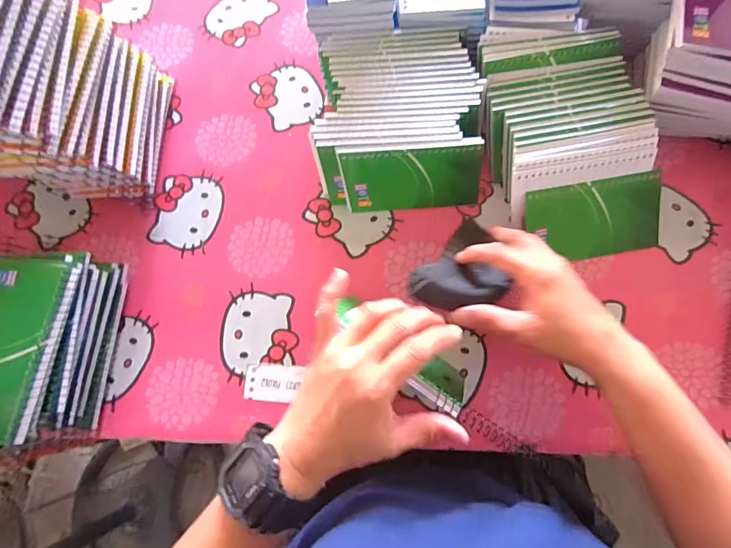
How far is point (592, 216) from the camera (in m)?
0.382
